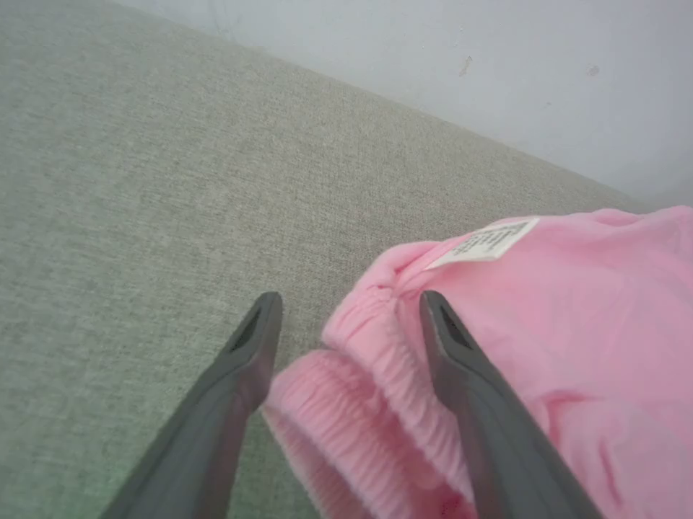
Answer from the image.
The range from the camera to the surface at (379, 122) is 223 millimetres.
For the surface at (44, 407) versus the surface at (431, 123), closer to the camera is the surface at (44, 407).
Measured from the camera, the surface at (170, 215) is 132 millimetres away.
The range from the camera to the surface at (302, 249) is 139 millimetres.
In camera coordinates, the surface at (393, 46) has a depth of 356 millimetres.
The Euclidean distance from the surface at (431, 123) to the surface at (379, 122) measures 48 millimetres.
